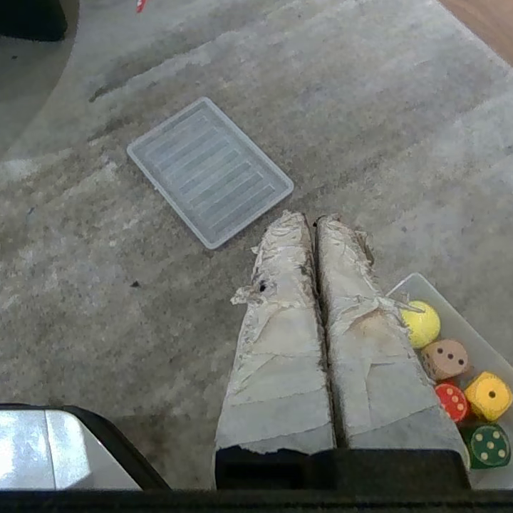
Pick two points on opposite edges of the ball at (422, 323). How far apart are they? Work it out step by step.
True span ≈ 6.0 cm
Edges: (414, 300), (429, 342)
Span in the image = √((429 − 414)² + (342 − 300)²) = 45 px
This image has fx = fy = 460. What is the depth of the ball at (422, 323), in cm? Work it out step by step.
Distance from the camera = focal length × true span / span in the image = 460 × 6.0 / 45 = 61.3 cm
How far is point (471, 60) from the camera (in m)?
0.877
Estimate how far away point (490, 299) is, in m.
0.687
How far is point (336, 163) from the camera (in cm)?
80.1
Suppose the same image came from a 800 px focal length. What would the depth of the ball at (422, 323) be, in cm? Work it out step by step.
Distance from the camera = focal length × true span / span in the image = 800 × 6.0 / 45 = 106.7 cm
